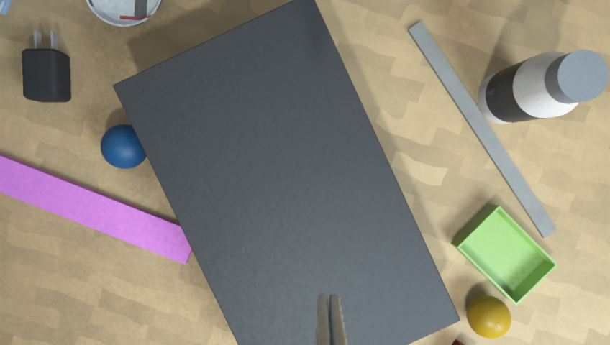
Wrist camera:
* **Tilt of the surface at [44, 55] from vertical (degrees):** 90
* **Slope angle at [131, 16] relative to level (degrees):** 0
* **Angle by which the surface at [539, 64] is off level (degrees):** 66
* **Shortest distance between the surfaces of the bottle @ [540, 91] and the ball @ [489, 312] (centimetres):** 13.8
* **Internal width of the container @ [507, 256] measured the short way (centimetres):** 4.3
